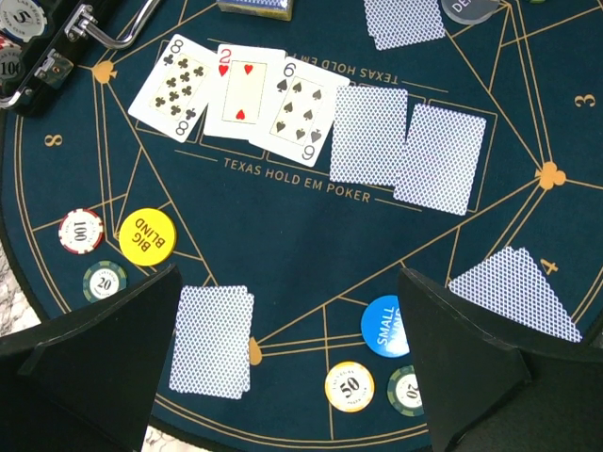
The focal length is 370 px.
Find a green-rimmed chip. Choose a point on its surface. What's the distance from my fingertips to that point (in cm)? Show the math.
Where the fingertips would meet: at (287, 277), depth ≈ 14.9 cm
Green-rimmed chip: at (402, 388), depth ≈ 29.9 cm
Forward = object depth − fingertip depth = 29.9 − 14.9 = 15.0 cm
Right of the fingertips ≈ 8.7 cm
Down from the fingertips ≈ 11.0 cm
Total distance = √(forward² + right² + down²) = √(15.0² + 8.7² + 11.0²) = 20.5 cm
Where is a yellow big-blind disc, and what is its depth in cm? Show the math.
Location: (147, 233)
Edges: (127, 258), (168, 216)
Size in the image = √((168 − 127)² + (258 − 216)²) = 59 px
Real size ≈ 5.1 cm
Distance = focal length × real size ÷ size in the image = 370 × 5.1 ÷ 59 = 32.0 cm
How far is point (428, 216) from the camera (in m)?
0.314
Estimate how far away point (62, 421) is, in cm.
7.6
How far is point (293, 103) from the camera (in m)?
0.329
